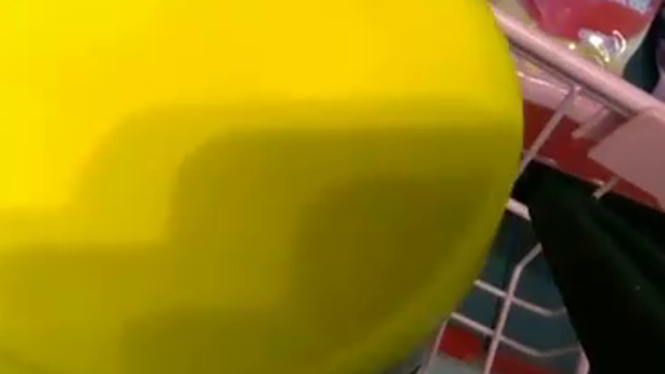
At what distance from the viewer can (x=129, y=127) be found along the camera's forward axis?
0.07 metres

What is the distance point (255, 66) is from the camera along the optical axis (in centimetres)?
6.9

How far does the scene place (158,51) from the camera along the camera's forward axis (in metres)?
0.07

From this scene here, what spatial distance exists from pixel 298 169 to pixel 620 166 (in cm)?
16.1

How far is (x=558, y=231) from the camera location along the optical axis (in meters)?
0.12

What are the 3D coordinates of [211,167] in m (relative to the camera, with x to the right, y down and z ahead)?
(-0.013, -0.002, 0.064)

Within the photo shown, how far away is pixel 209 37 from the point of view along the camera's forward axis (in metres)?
0.07

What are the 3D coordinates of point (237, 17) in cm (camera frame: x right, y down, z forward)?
(-1.2, -2.1, 7.2)

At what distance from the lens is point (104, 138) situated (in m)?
0.07

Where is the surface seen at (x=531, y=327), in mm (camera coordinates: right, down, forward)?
(258, 187, 807)

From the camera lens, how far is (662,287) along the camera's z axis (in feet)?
0.32

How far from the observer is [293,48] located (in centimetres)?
7.1

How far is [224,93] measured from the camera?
6.7cm
